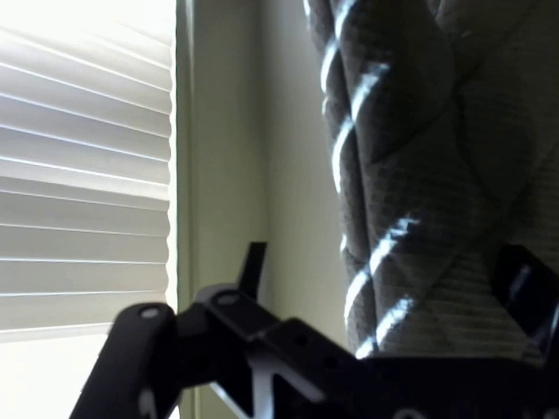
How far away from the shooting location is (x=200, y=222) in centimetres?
36.1

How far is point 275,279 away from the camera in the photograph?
0.394m

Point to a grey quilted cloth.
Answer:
(466, 181)

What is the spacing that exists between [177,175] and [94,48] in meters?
0.115

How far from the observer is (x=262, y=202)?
41.2cm

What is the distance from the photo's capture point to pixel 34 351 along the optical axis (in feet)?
0.941

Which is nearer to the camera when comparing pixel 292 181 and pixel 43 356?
pixel 43 356

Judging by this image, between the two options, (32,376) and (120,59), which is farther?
(120,59)

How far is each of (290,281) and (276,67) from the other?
8.39 inches

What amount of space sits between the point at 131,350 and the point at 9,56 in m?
0.290

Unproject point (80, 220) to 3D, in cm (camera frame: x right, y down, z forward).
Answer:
(-14.0, 0.8, 31.0)

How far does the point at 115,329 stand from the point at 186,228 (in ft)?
0.826

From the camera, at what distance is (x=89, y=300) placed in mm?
307

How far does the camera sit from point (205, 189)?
1.218 feet

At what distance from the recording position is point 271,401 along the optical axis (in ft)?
0.327

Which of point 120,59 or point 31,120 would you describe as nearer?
point 31,120

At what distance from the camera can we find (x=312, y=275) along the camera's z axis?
0.363 m

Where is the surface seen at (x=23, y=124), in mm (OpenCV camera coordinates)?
(-173, -58, 299)

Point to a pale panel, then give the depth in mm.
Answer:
(297, 157), 393 mm
